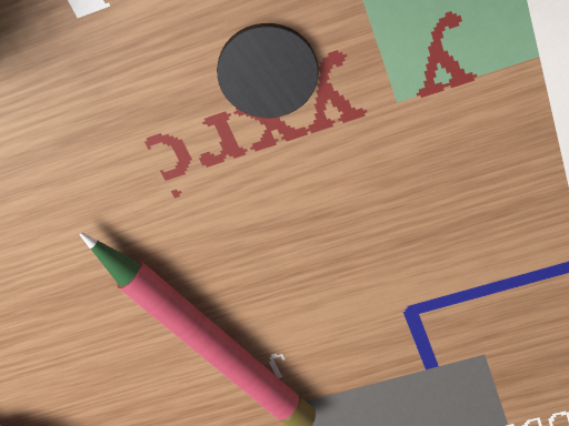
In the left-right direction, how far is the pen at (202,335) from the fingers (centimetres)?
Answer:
Left 1.9 centimetres.
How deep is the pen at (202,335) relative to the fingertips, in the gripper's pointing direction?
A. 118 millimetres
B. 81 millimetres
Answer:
B
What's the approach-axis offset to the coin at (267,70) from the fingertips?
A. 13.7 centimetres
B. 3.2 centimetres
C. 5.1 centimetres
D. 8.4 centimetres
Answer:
D
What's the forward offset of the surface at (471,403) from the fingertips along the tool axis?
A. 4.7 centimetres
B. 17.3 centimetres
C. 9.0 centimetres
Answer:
C
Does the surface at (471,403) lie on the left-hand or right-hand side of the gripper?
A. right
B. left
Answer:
A
